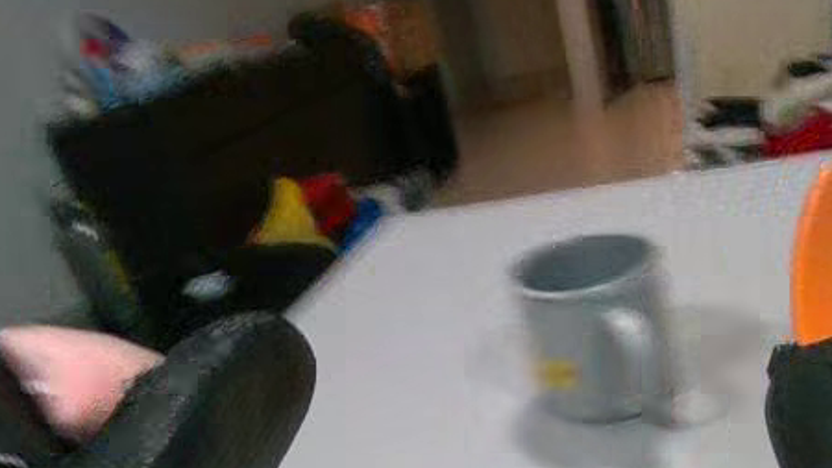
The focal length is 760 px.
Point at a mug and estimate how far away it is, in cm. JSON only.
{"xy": [605, 341], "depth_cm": 38.6}
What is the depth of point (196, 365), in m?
0.08
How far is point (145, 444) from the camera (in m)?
0.07
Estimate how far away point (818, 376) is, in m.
0.09
